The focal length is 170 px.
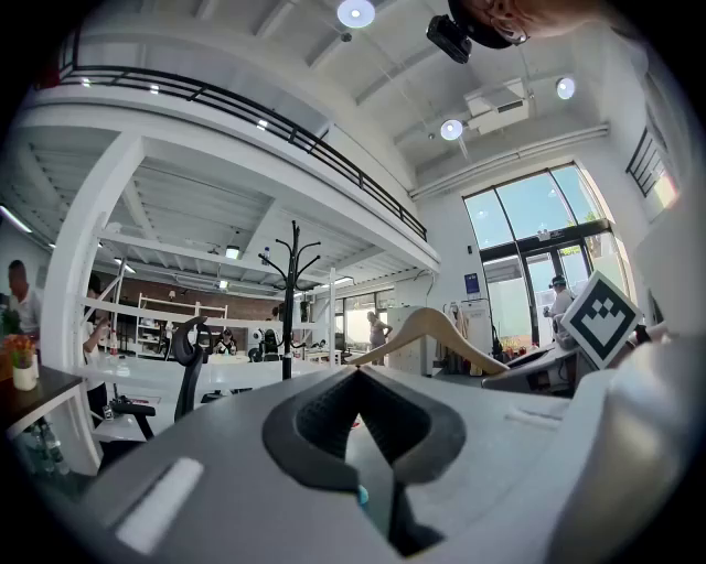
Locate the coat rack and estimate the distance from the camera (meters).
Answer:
[290,291], 0.872 meters

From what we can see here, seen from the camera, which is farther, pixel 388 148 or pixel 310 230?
pixel 388 148

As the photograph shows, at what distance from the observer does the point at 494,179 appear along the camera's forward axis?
10.043 ft

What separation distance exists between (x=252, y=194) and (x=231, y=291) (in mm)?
3395

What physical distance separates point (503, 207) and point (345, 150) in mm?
3943

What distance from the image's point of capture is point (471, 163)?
314.8cm

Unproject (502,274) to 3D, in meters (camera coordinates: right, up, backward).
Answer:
(3.415, 0.133, -3.112)

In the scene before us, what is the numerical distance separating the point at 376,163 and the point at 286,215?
2652 millimetres

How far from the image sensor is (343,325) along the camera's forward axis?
19.064ft

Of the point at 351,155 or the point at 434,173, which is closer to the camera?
the point at 351,155

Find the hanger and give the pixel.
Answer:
[437, 327]

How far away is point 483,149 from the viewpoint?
2.91m

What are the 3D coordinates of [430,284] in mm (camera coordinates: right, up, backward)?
(1883, -104, -3921)

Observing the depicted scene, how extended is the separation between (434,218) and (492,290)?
2.34 metres

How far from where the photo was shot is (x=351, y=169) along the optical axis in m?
2.48

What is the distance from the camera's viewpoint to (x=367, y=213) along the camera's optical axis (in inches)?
82.60

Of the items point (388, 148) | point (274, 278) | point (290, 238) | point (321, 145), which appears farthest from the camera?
point (388, 148)

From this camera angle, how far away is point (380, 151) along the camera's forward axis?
10.733ft

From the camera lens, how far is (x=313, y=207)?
5.325 ft
